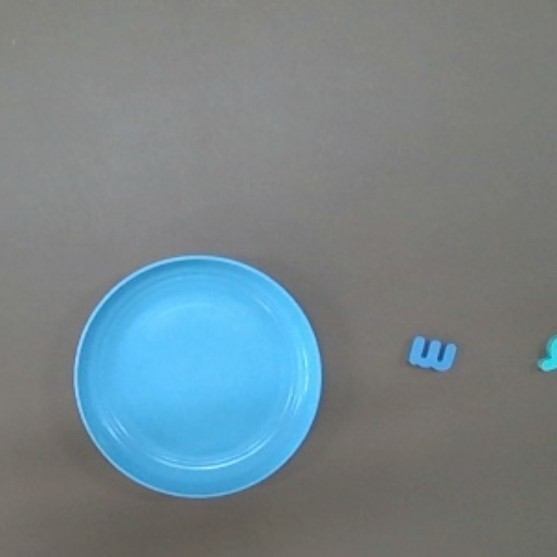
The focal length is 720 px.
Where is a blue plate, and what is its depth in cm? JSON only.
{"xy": [199, 375], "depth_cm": 58.6}
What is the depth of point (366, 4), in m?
0.546
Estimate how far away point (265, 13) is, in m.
0.547
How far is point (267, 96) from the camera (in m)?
0.556
